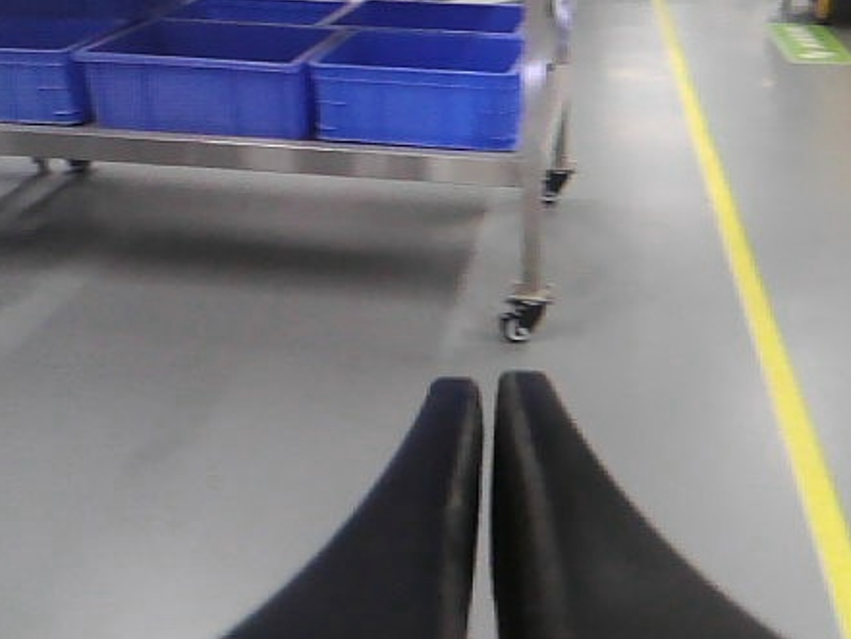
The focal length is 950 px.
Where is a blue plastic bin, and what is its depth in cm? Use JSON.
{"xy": [392, 87], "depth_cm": 183.4}
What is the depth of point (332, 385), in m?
1.818
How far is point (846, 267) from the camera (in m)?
2.299
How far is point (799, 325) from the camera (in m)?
2.042
